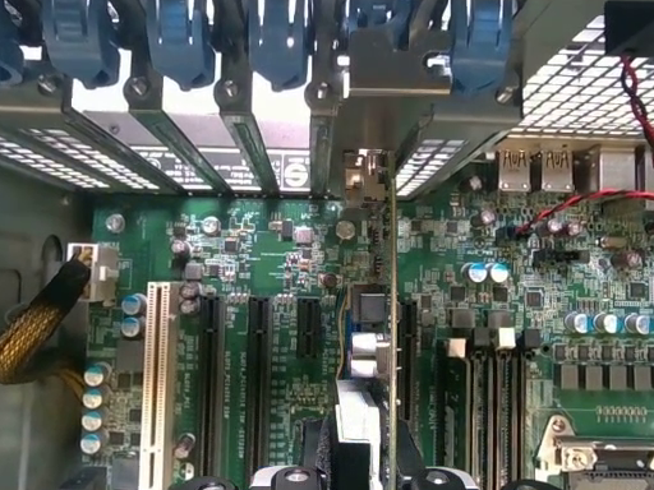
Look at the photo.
**Could you estimate how far point (x=538, y=118) is from the camera (mm)? Leave out the unit.**
172

**Determine whether point (x=608, y=14) or point (x=455, y=329) is closer to the camera.**
point (x=608, y=14)

**Determine whether point (x=350, y=220) is positioned at a distance of less than 100 mm from the camera. (Y/N)**
N

